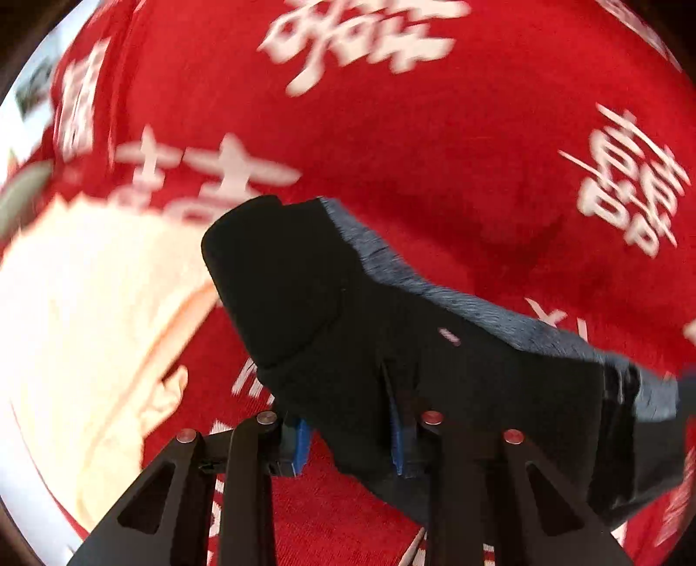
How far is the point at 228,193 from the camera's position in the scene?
0.292 m

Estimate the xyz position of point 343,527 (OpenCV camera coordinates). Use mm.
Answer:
(-4, 142, 120)

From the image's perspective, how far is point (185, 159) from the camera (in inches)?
11.31

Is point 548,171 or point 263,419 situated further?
point 548,171

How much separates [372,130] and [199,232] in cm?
19.2

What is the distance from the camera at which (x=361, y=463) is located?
102 mm

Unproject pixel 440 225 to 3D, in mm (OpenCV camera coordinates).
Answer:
(91, -71, 252)

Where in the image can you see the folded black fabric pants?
(392, 348)

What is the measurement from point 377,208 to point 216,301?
0.178 meters

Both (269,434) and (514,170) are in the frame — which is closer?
(269,434)

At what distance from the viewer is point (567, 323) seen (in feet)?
0.745

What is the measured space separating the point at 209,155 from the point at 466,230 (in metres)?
0.321

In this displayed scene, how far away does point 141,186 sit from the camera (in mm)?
302

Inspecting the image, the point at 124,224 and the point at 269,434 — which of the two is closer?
the point at 269,434

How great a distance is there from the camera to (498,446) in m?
0.063

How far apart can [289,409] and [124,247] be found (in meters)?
0.279

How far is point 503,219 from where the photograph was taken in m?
0.219

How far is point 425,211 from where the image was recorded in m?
0.248
